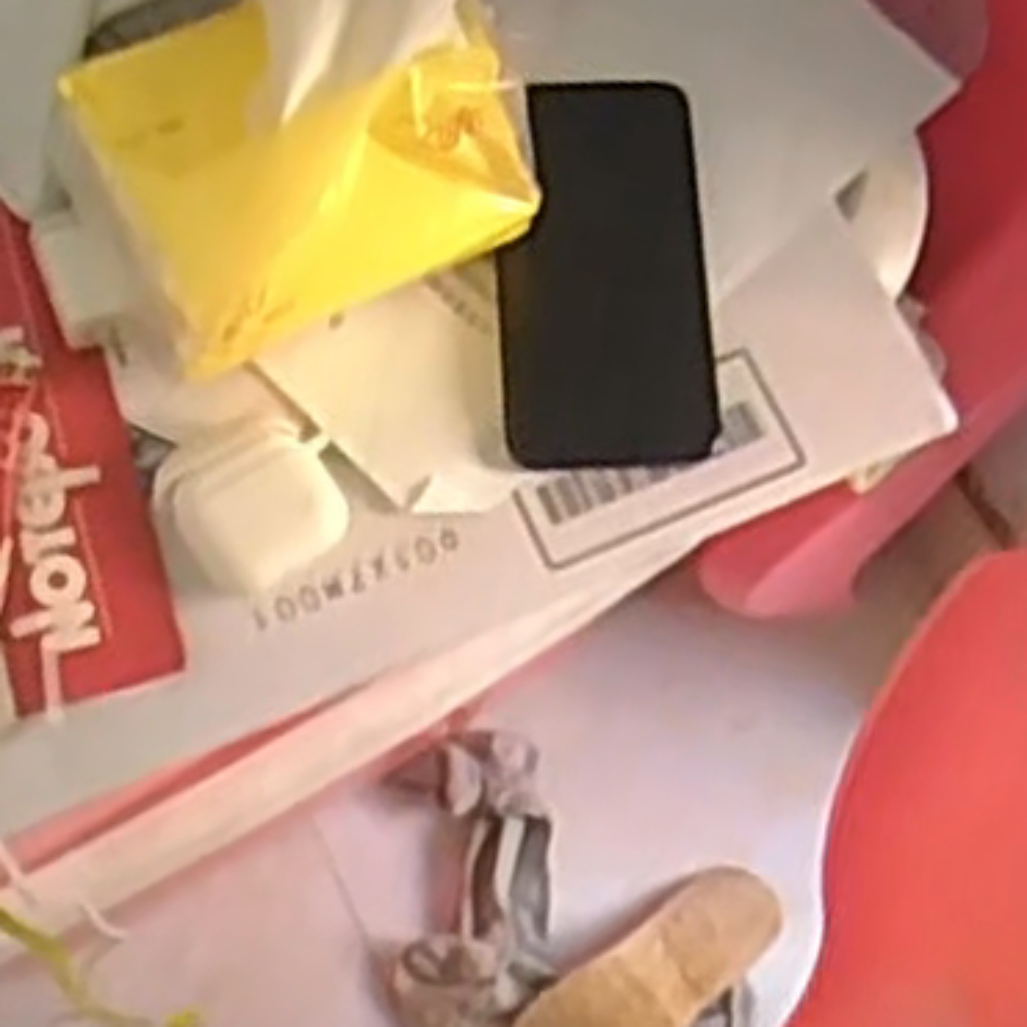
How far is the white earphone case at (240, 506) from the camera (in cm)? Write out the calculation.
Edge pixels: (157, 515), (324, 443)
Real span ≈ 6.1 cm
Apparent span = √((324 - 157)² + (515 - 443)²) = 182 px
Focal length ≈ 1910 px
Depth = focal length × real span / apparent span = 1910 × 6.1 / 182 = 64.0 cm
